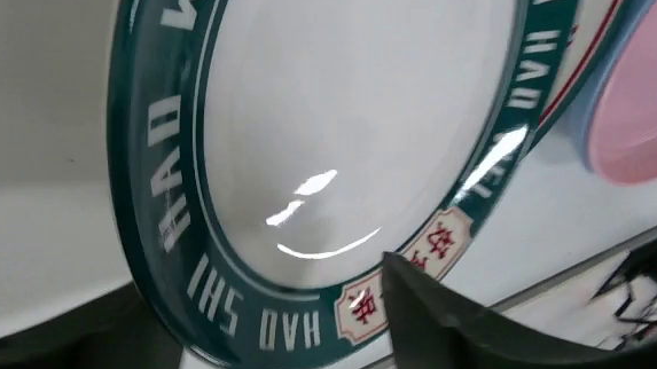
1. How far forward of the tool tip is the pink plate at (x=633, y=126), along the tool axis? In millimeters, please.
It's 144mm.
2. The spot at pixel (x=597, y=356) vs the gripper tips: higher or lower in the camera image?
In the camera image, the spot at pixel (x=597, y=356) appears lower than the gripper tips.
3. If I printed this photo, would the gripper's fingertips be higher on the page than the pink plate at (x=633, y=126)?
No.
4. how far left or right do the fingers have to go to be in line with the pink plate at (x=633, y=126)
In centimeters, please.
22.2cm to the right, more or less.
